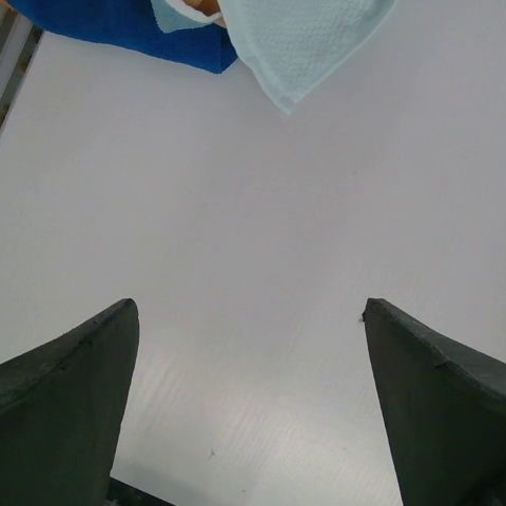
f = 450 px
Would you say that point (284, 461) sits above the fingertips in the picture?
No.

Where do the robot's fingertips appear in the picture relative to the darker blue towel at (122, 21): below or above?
In the picture, the robot's fingertips are below the darker blue towel at (122, 21).

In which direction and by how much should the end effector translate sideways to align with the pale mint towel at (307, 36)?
The sideways correction needed to align the end effector with the pale mint towel at (307, 36) is 3.6 centimetres right.

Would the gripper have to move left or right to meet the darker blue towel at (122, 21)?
The darker blue towel at (122, 21) is positioned to the gripper's left.

